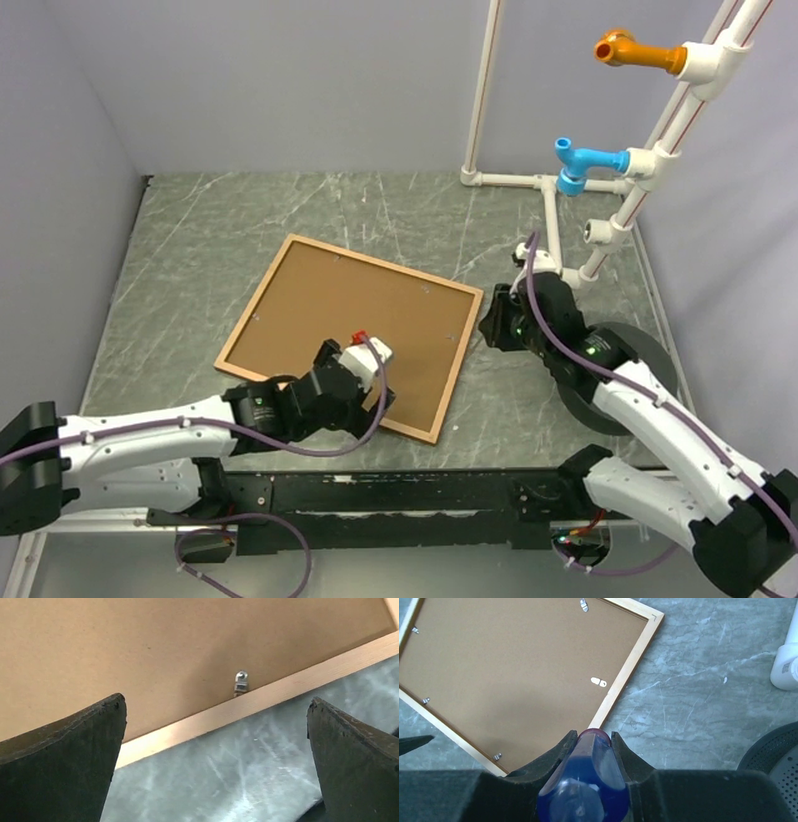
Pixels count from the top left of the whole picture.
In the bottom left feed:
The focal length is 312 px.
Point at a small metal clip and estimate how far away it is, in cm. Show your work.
Location: (240, 681)
Edges: (241, 670), (241, 694)
Apparent size = 694 - 670 = 24 px
Actual size ≈ 1.7 cm
Distance = focal length * actual size / apparent size = 312 * 1.7 / 24 = 22.1 cm
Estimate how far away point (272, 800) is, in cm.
23.0
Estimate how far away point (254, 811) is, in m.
0.231
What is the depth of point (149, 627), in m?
0.227
